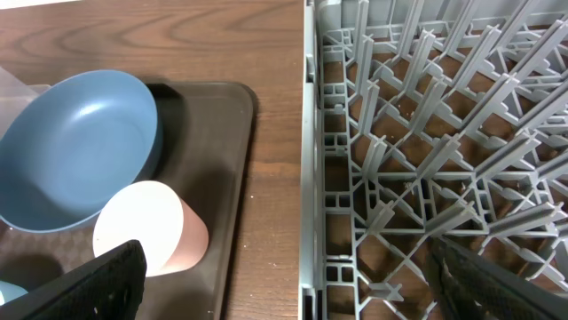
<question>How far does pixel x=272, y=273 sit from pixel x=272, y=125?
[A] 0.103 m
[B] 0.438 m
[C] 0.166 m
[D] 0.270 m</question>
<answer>C</answer>
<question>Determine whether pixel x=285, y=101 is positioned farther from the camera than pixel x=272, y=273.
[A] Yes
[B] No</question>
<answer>A</answer>
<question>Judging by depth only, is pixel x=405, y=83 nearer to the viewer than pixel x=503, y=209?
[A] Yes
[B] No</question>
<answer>B</answer>
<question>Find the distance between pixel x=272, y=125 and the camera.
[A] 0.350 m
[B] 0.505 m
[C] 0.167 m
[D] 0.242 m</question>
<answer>A</answer>
